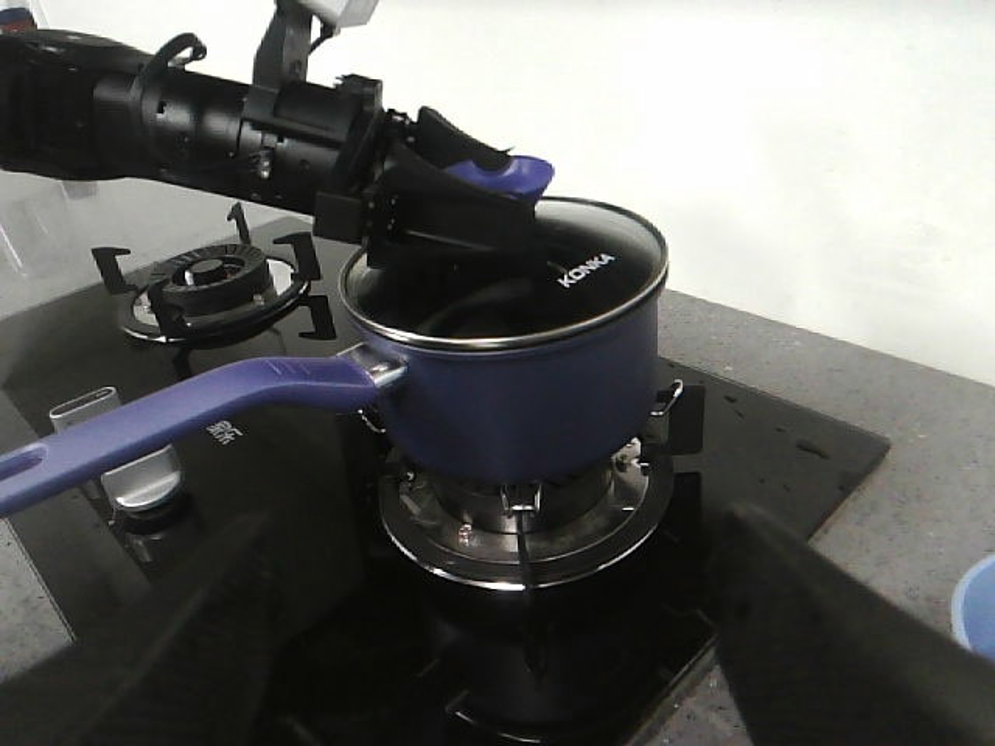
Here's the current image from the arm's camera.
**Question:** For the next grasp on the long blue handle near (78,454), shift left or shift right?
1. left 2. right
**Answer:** 1

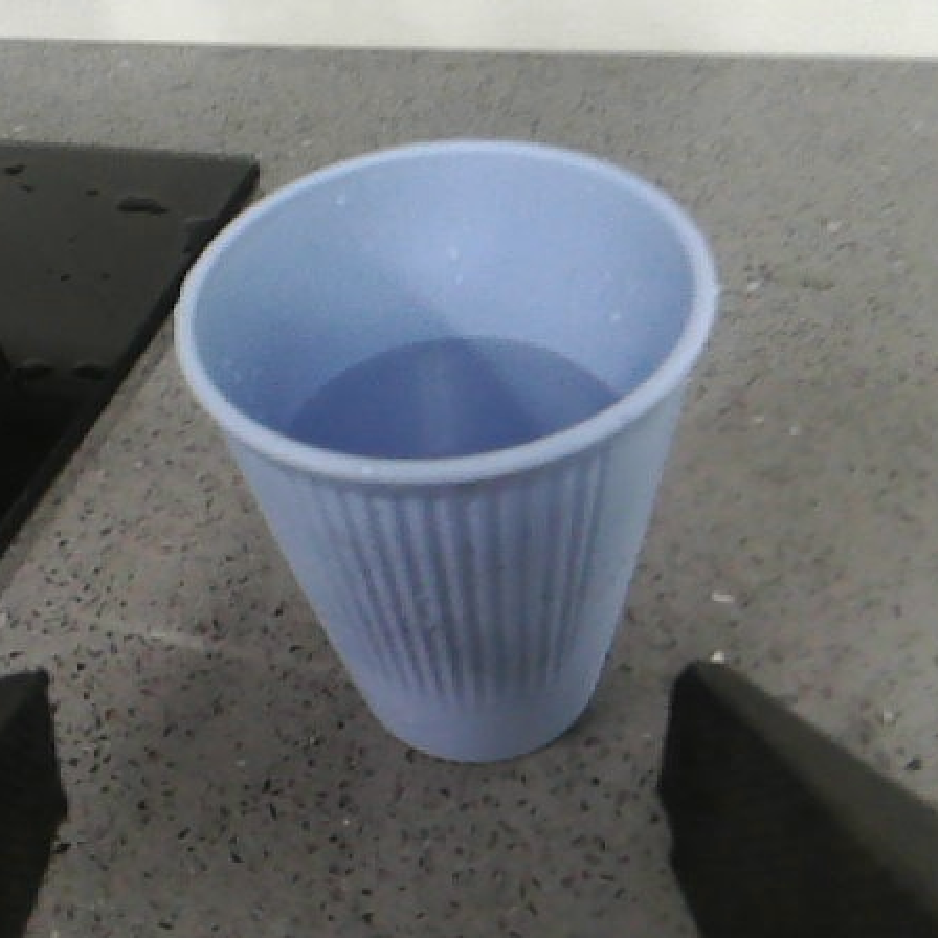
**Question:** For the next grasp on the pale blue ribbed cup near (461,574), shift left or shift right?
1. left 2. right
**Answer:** 2

